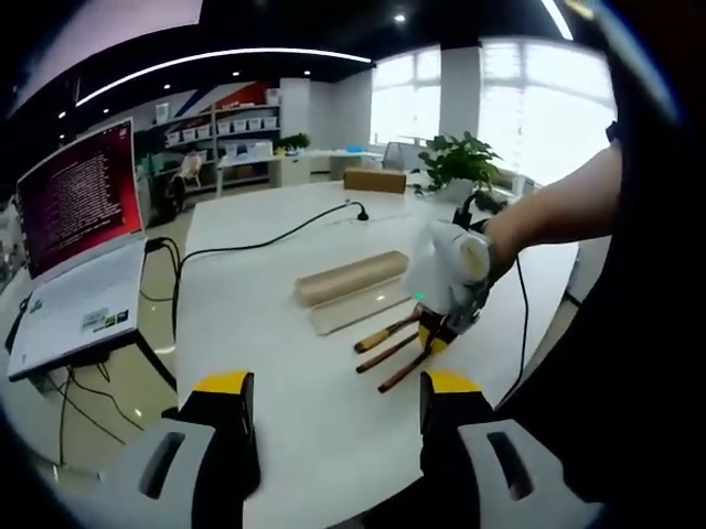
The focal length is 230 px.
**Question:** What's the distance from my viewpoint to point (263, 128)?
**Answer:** Point (263, 128) lies at roughly 12.5ft from the camera.

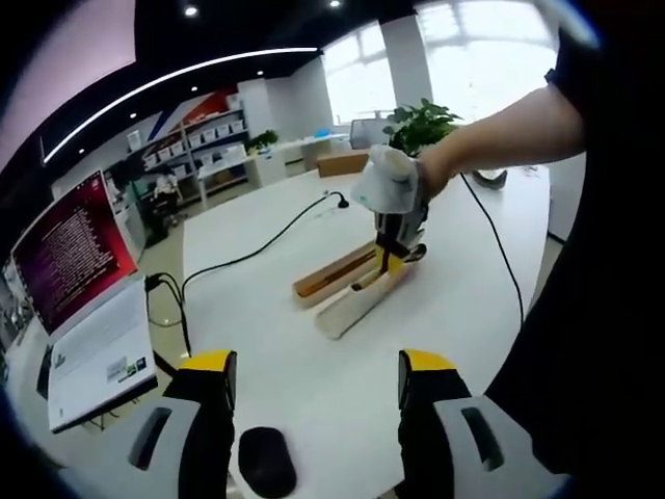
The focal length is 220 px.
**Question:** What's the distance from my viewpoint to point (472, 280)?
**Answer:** Point (472, 280) lies at roughly 1.1ft from the camera.

